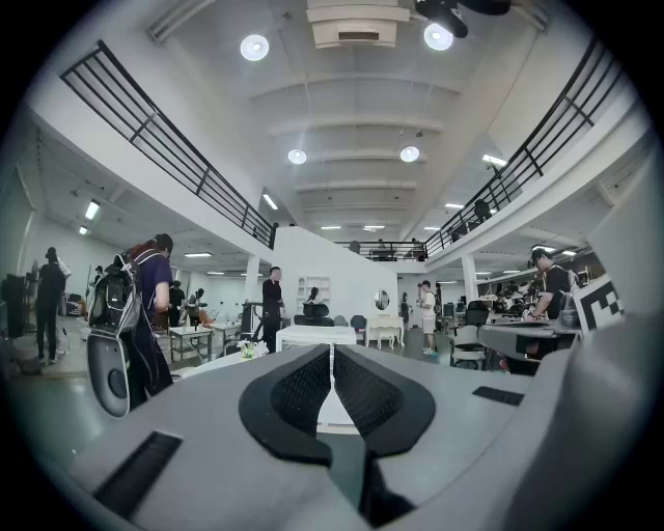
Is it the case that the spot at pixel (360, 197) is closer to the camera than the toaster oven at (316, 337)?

no

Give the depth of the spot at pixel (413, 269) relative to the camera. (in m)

About 5.81 m.

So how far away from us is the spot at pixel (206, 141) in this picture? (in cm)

Approximately 234 cm.

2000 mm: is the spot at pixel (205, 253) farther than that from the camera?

yes

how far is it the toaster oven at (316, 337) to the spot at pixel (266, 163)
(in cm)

I'd say 580 cm.

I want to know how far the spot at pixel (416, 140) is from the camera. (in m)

Looks like 3.99 m.

